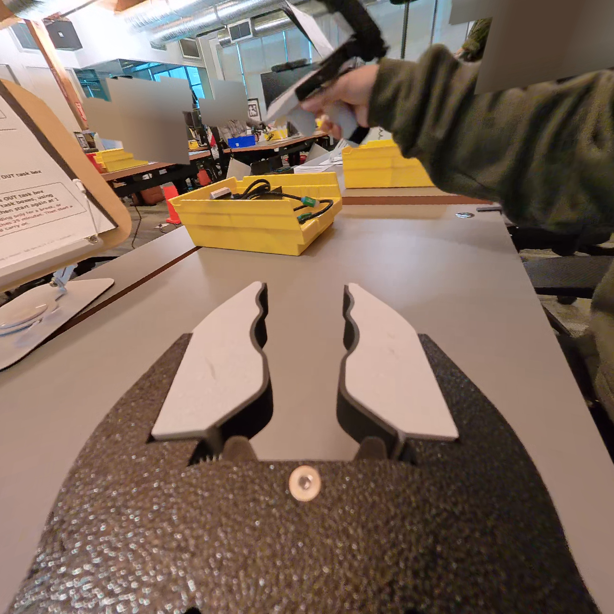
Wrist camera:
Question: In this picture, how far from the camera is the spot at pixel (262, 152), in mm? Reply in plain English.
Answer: I'd say 3361 mm.

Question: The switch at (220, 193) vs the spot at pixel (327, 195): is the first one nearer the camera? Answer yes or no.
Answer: Yes

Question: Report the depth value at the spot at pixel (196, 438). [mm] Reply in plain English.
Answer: Around 61 mm.

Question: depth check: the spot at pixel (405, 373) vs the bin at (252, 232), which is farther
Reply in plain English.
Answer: I'd go with the bin at (252, 232).

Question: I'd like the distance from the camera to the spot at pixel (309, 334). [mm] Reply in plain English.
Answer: It's 301 mm away.

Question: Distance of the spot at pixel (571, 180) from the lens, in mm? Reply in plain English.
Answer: Depth: 299 mm.

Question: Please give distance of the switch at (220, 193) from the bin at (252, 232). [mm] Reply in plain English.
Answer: Around 102 mm.

